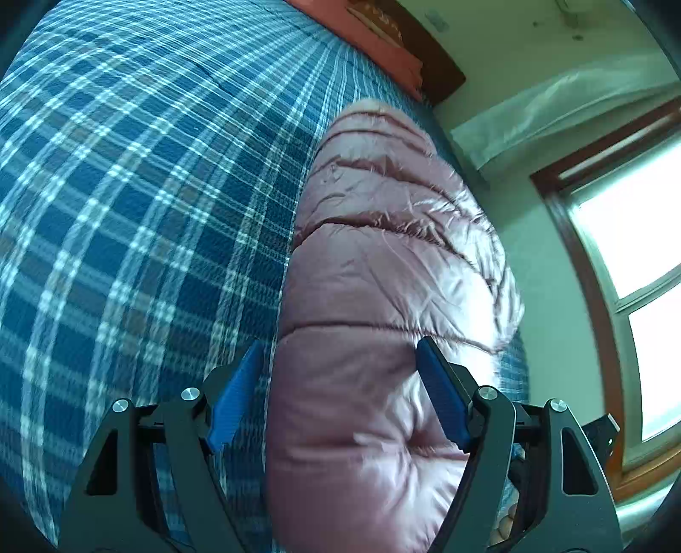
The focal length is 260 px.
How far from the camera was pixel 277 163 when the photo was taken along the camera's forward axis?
22.1 centimetres

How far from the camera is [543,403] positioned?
1.875ft

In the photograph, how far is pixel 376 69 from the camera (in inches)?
34.36

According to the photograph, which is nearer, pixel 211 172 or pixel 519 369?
pixel 211 172

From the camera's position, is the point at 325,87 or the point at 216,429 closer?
the point at 216,429

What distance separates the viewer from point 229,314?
14.4cm

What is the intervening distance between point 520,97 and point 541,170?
1.105 ft

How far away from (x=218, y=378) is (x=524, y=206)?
1150 mm

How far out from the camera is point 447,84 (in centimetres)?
134.8

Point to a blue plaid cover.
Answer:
(128, 192)

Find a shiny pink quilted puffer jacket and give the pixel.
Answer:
(383, 255)

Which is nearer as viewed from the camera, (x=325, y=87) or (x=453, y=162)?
(x=325, y=87)

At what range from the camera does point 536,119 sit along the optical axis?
62.4 centimetres

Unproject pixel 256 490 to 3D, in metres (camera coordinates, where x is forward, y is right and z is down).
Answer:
(0.108, -0.049, 0.124)

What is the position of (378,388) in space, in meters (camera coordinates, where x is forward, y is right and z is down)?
(0.096, 0.015, 0.044)

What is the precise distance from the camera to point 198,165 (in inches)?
6.20

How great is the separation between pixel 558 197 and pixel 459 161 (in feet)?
1.848

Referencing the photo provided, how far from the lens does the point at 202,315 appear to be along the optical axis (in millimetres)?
132

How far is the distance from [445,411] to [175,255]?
6.11 inches
